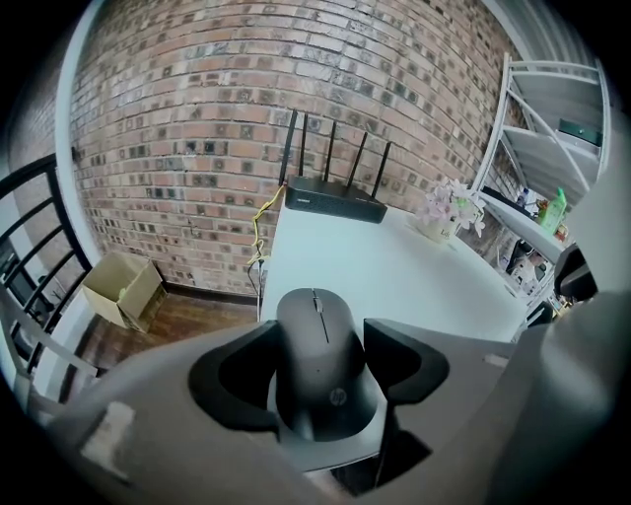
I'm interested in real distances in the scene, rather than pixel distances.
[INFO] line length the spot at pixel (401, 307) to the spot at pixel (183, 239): 84.7 cm
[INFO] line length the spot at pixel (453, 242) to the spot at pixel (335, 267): 57.3 cm
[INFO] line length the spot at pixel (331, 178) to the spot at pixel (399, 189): 30.6 cm
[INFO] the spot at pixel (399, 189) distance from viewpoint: 57.4 cm
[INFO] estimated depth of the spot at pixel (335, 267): 18.7 cm
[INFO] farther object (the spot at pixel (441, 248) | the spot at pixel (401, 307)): the spot at pixel (441, 248)
